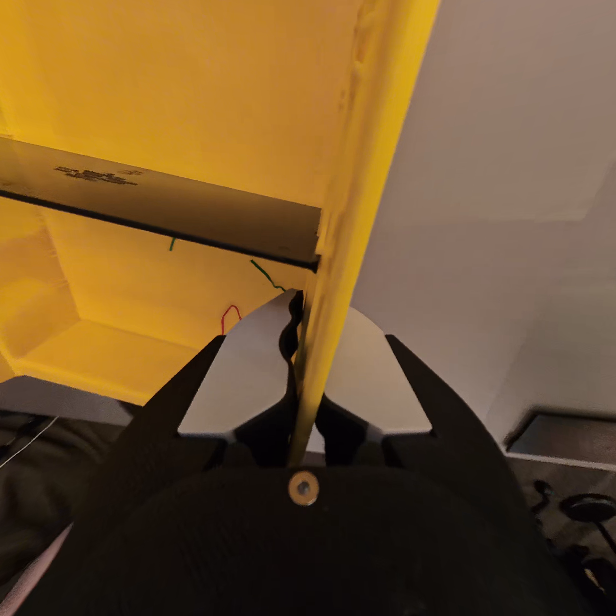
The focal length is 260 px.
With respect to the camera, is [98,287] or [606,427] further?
[606,427]

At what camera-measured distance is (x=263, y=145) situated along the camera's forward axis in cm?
13.4

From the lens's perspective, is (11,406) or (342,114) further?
(11,406)

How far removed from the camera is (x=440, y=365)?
0.24 metres

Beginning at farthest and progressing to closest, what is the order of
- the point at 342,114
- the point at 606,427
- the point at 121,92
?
1. the point at 606,427
2. the point at 121,92
3. the point at 342,114

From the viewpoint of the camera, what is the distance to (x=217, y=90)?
127 mm

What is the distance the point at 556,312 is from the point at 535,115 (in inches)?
6.22

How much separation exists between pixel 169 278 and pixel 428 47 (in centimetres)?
20.5

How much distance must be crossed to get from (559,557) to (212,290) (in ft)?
9.00

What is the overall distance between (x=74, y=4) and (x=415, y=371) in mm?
222

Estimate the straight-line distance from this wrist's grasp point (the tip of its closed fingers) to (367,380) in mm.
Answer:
75

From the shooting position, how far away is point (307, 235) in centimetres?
10.0

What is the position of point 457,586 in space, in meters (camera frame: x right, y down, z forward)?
(0.022, 0.042, 0.039)

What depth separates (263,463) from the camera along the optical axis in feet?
0.27

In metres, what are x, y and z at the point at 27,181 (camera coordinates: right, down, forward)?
(-0.108, -0.049, 0.100)

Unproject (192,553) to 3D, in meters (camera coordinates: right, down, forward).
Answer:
(-0.019, 0.040, 0.042)

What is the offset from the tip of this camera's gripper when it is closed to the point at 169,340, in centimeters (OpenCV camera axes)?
(-11.1, 3.3, 6.4)

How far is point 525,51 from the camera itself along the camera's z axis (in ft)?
0.44

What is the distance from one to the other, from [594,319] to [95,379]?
394 mm

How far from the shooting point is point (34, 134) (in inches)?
6.08

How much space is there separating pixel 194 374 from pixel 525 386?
32.7 centimetres

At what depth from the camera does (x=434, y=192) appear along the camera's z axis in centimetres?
17.3

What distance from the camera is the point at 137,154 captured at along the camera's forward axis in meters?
0.15

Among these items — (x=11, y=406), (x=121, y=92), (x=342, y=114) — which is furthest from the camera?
(x=11, y=406)

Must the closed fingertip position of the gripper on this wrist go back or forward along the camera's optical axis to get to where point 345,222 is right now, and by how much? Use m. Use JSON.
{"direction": "back", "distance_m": 0.089}

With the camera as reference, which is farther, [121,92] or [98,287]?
[98,287]

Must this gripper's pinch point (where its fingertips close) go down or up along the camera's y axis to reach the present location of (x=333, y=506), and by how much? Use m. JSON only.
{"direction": "down", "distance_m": 0.043}
